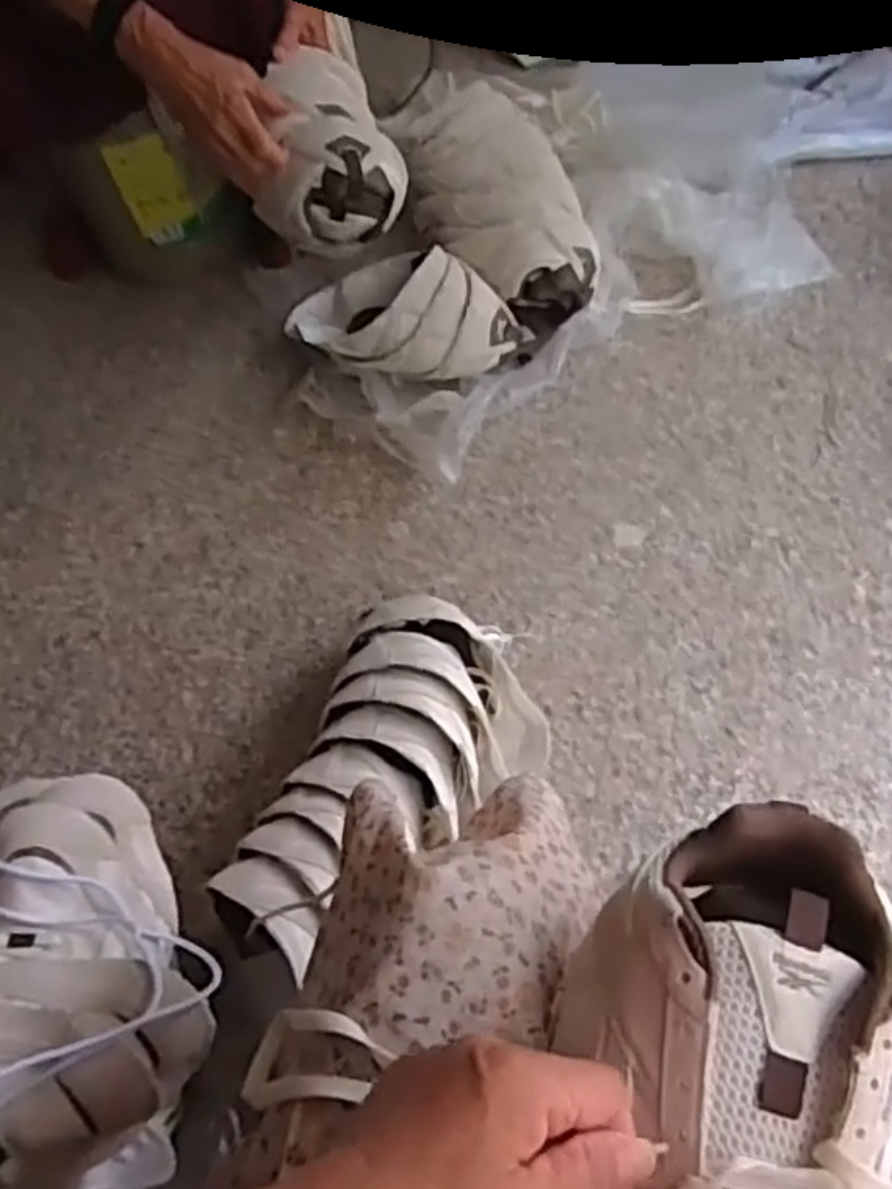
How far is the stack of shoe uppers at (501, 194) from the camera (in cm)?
113.6
